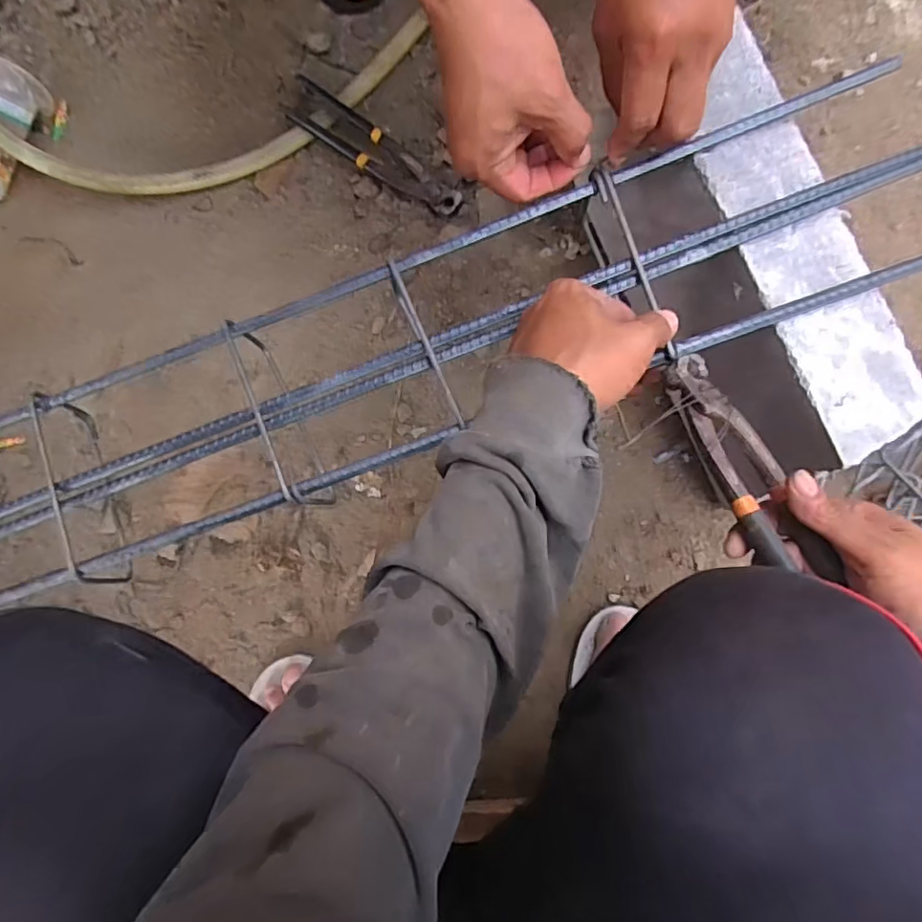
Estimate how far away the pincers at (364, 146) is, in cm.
63.4
